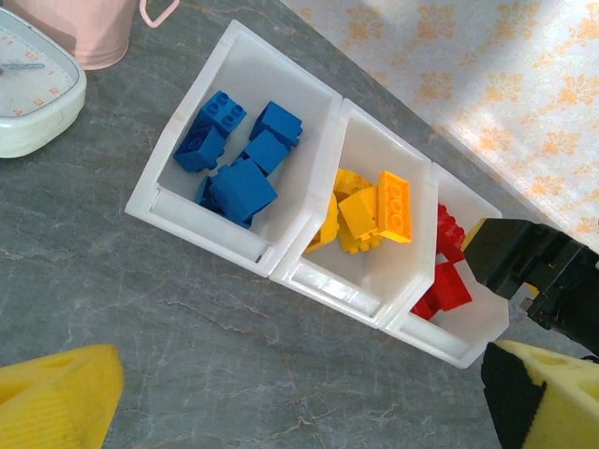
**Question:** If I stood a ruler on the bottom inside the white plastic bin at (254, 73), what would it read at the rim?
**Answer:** 8 cm

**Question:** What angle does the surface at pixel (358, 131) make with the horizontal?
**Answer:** 88°

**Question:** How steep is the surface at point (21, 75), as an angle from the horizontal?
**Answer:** 8°

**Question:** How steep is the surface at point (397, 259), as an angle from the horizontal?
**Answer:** 89°

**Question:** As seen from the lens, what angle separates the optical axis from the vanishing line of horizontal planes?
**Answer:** 51°

